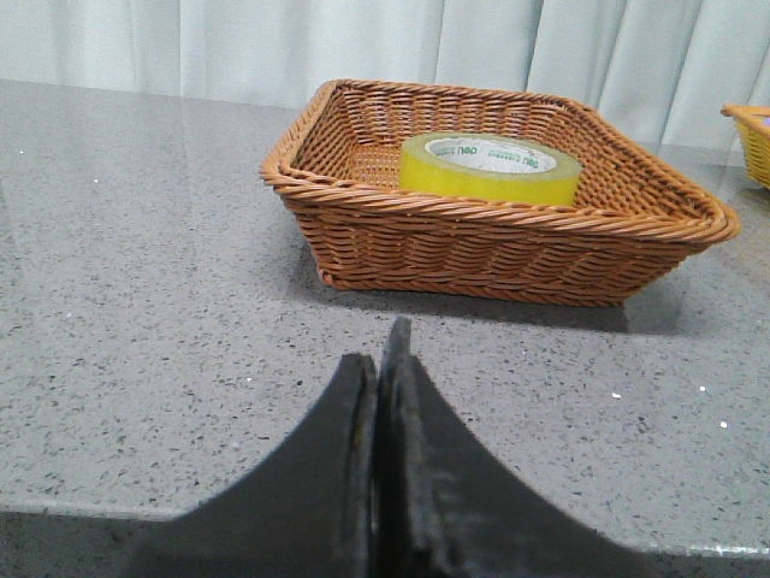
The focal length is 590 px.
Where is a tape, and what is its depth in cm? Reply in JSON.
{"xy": [439, 174], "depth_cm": 33.1}
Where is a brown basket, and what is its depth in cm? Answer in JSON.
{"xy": [640, 217], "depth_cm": 28.1}
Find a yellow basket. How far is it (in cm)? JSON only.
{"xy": [750, 117], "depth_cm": 57.4}
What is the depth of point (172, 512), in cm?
18.5
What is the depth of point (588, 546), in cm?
6.1
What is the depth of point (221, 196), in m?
0.44
